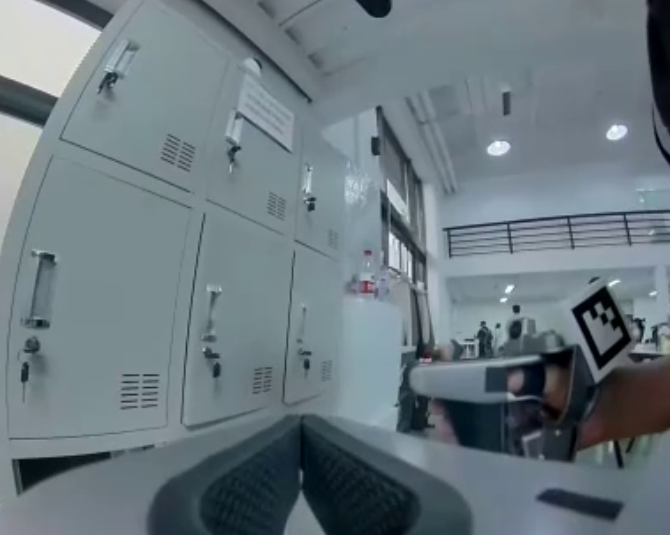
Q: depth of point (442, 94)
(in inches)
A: It's about 157.5 in away.
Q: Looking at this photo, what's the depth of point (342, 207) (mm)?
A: I'd estimate 1012 mm.
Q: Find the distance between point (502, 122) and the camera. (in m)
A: Estimated at 4.253 m.
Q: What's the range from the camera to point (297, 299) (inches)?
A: 28.8 in from the camera.
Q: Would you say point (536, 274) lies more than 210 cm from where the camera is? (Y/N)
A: Y
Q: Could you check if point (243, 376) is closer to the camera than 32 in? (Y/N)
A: Y
